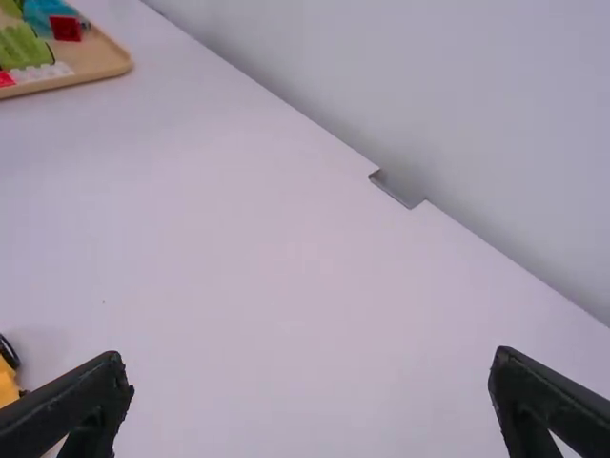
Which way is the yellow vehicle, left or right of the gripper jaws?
The side of the gripper that the yellow vehicle is on is the left.

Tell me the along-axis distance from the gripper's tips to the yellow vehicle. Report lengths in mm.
The yellow vehicle lies ahead of the gripper tips, along the gripper axis, by 101 mm.

